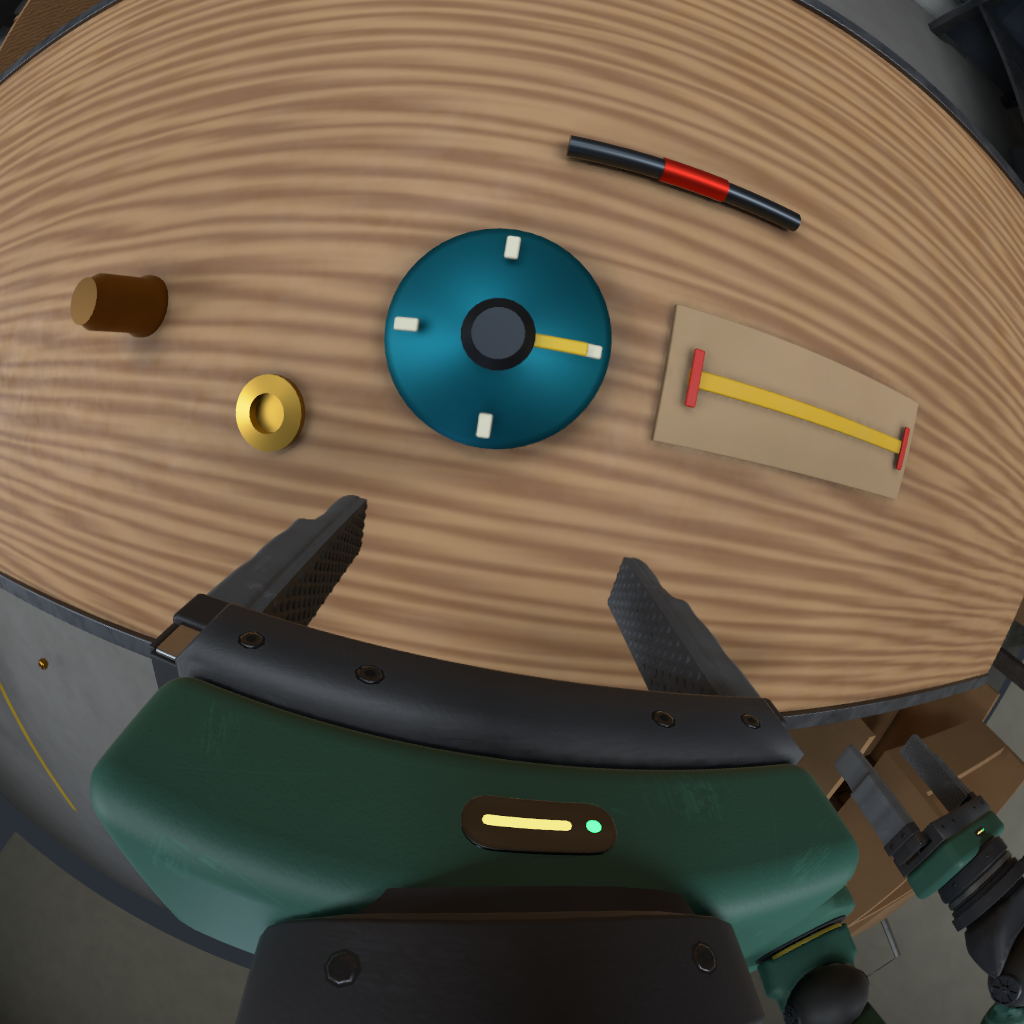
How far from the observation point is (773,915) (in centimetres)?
3.5

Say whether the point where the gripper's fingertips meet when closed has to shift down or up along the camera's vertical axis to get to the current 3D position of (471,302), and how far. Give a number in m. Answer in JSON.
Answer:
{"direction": "up", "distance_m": 0.166}

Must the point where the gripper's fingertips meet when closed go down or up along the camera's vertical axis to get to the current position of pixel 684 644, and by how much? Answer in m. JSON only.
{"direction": "down", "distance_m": 0.022}

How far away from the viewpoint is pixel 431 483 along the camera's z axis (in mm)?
368

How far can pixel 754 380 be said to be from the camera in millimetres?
340

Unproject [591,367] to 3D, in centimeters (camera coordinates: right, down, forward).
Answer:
(5.8, -10.6, 30.9)

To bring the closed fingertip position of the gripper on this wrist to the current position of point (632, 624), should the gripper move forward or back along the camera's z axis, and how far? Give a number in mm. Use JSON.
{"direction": "back", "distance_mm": 25}

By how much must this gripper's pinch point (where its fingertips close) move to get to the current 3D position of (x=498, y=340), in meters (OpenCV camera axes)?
(-0.001, -0.133, 0.096)

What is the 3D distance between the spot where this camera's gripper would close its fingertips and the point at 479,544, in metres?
0.203

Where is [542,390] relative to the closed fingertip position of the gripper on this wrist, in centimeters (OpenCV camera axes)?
(3.0, -10.6, 12.6)

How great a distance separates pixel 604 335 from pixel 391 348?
0.157 m

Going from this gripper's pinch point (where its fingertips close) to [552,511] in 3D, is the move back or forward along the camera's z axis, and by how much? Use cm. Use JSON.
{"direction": "forward", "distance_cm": 19.5}

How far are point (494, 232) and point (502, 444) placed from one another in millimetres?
161

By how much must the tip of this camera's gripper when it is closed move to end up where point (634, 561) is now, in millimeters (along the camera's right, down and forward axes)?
(60, 3, -2)

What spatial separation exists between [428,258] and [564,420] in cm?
15.9

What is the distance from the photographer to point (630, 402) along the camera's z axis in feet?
1.156

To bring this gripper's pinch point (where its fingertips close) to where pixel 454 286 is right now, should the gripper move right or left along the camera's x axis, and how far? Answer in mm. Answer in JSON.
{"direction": "left", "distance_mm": 33}

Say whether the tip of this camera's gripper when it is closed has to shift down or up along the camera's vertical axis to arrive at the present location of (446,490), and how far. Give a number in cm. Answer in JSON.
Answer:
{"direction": "up", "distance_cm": 3.6}

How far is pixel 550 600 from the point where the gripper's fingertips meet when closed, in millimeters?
235

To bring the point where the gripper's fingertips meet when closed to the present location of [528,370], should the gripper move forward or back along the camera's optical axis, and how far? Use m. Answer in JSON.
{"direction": "forward", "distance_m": 0.120}
